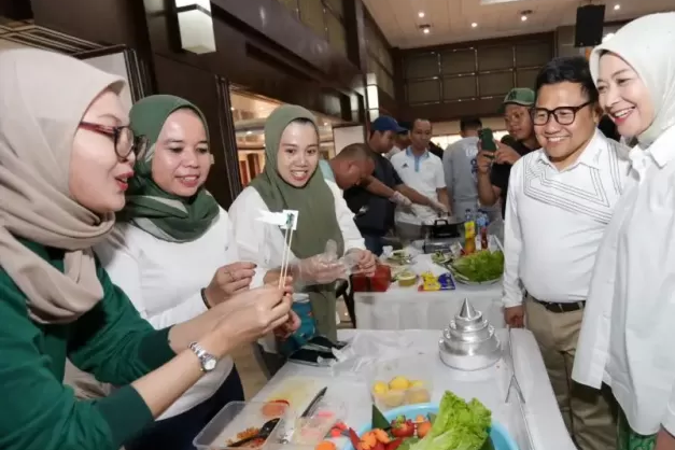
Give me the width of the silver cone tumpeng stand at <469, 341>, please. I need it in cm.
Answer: 18.4
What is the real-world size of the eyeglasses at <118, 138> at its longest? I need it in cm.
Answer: 12.3
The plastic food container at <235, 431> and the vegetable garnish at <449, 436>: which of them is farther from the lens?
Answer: plastic food container
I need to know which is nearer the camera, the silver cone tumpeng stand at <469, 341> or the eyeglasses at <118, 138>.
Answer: eyeglasses
